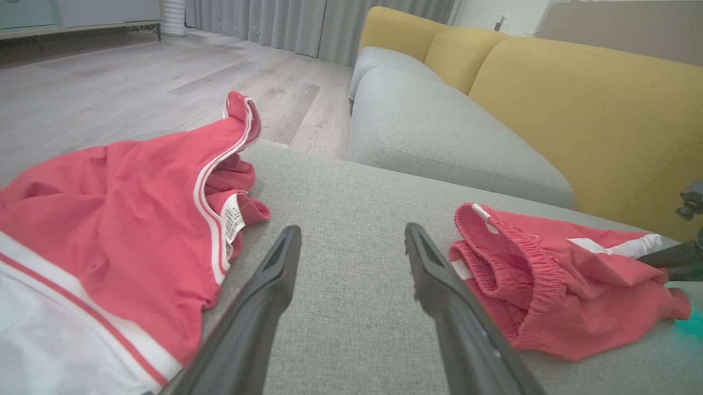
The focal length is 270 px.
For the spot at (56,75) versus the spot at (639,37), the deeper object is the spot at (56,75).
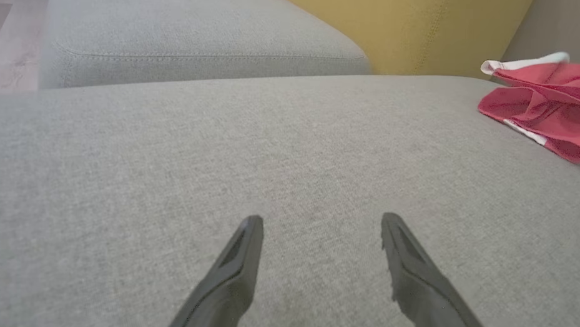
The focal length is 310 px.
For the spot at (493,104) versus the spot at (314,166), the deeper object is the spot at (493,104).
